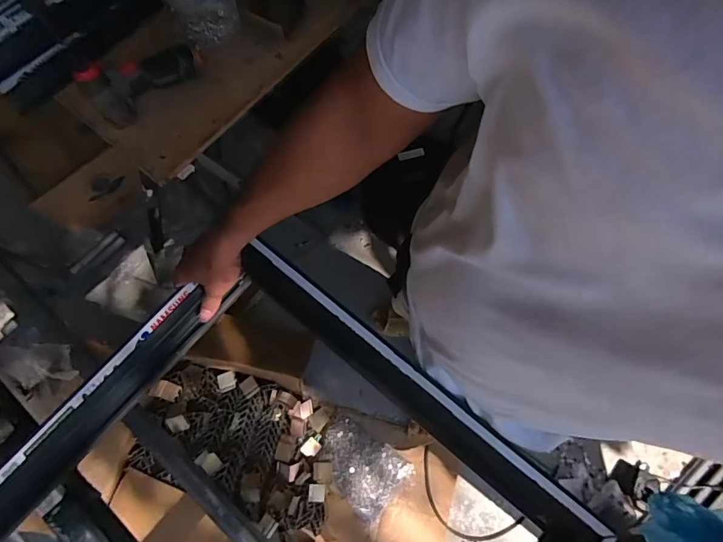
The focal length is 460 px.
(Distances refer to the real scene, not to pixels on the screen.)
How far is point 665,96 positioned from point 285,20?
82.1cm

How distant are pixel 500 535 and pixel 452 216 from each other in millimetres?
1154

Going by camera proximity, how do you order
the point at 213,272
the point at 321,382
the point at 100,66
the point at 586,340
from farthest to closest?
the point at 321,382 > the point at 100,66 > the point at 213,272 > the point at 586,340

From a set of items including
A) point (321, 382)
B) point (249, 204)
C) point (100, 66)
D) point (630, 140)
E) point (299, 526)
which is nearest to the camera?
point (630, 140)

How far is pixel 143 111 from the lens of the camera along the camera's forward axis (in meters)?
0.76

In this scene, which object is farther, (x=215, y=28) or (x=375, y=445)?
(x=375, y=445)

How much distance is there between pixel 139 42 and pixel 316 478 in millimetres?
1047

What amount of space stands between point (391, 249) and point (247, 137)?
1.756 ft

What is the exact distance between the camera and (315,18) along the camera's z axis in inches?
33.49

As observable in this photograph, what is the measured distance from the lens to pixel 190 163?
782 mm

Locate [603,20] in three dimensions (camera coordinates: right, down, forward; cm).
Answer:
(9.2, -9.5, 17.2)

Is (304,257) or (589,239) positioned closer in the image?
(589,239)

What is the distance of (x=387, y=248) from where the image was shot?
1.43 metres

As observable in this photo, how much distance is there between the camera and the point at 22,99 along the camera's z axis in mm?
764

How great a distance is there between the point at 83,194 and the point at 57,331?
0.41 m

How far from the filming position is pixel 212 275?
555mm

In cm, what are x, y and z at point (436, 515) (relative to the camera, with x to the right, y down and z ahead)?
(20.0, 65.3, 121.6)

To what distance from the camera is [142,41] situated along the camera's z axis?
781 mm

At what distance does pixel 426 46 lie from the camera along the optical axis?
0.28m

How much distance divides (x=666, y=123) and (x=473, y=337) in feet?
0.69

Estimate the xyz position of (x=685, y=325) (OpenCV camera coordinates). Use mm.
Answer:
(150, 25, 211)

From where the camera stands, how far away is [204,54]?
79.4 centimetres

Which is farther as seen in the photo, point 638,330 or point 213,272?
point 213,272
